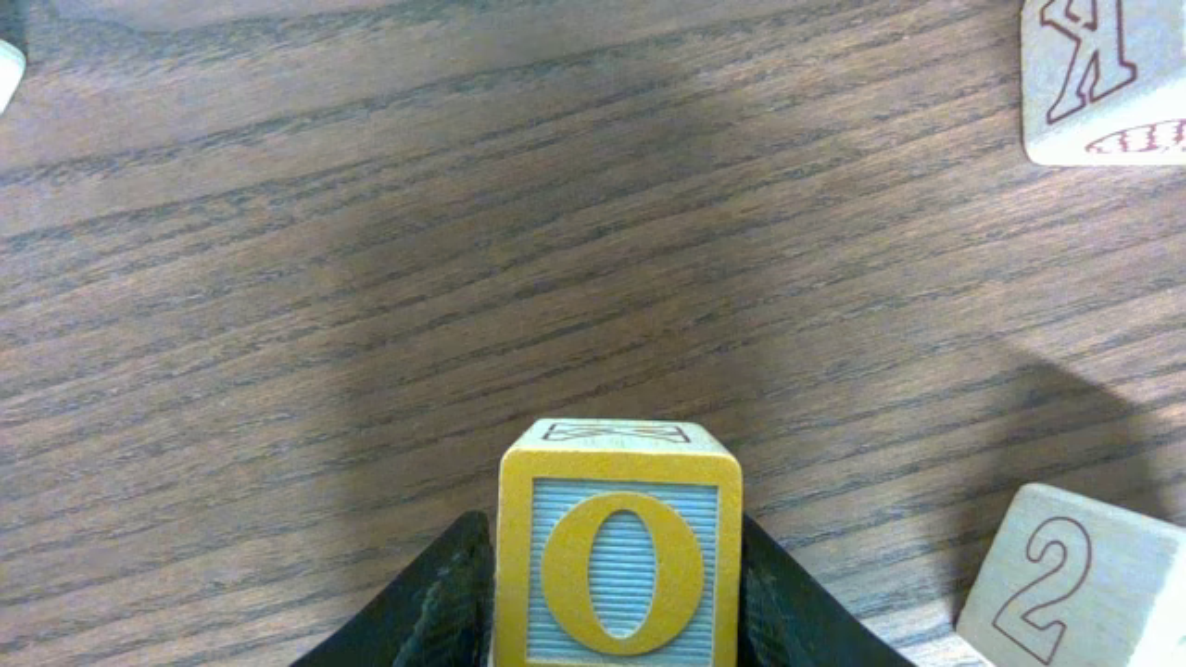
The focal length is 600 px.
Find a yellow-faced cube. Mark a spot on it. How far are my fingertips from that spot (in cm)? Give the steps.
Where the fingertips would meet: pixel (591, 547), depth ≈ 9.5 cm
Yellow-faced cube: pixel (619, 490), depth ≈ 7.2 cm
Ahead = object depth - fingertip depth = 7.2 - 9.5 = -2.3 cm
Right of the fingertips ≈ 0.4 cm
Down from the fingertips ≈ -1.5 cm
Total distance = √(ahead² + right² + down²) = √((-2.3)² + 0.4² + (-1.5)²) = 2.8 cm
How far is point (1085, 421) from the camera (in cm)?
10.1
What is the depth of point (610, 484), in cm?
7.2
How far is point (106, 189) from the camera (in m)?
0.11
